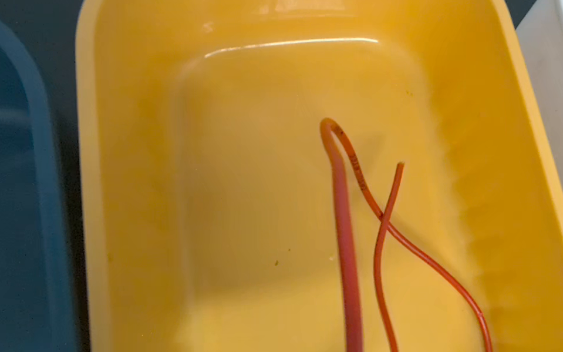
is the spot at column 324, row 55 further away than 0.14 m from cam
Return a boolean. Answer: True
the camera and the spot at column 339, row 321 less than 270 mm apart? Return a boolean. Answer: True
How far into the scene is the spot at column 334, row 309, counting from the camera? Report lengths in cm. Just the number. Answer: 18.4
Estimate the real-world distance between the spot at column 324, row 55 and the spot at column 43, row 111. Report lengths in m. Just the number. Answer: 0.130
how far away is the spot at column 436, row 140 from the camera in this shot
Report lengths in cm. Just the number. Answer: 20.2
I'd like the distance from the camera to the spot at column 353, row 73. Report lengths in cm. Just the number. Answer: 21.4
